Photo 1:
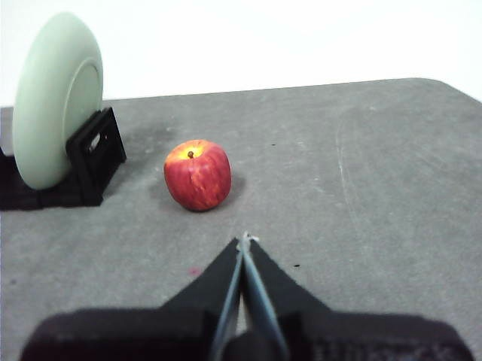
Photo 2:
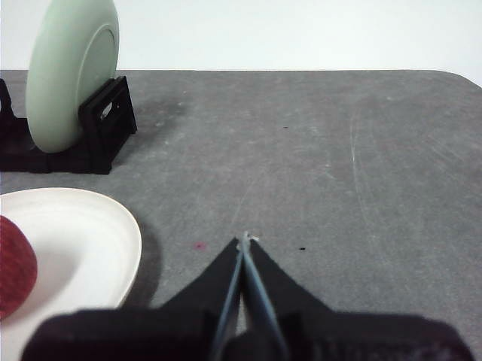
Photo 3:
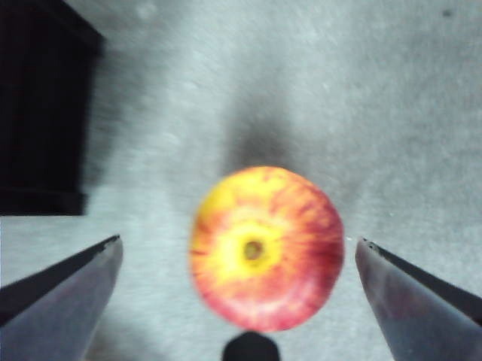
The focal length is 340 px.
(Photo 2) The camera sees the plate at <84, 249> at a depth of 29 cm.
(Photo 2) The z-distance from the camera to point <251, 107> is 56 cm.
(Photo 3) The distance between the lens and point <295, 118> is 21 cm.
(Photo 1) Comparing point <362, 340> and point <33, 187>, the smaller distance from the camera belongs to point <362, 340>.
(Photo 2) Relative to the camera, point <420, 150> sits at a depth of 43 cm.
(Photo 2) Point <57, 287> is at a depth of 26 cm.
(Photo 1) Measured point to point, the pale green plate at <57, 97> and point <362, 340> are 35 cm apart.
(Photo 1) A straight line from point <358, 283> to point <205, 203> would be 16 cm long.
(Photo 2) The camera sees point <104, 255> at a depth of 28 cm.
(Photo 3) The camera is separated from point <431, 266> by 19 cm.
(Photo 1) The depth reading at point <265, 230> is 34 cm.
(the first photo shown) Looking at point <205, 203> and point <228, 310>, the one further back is point <205, 203>.
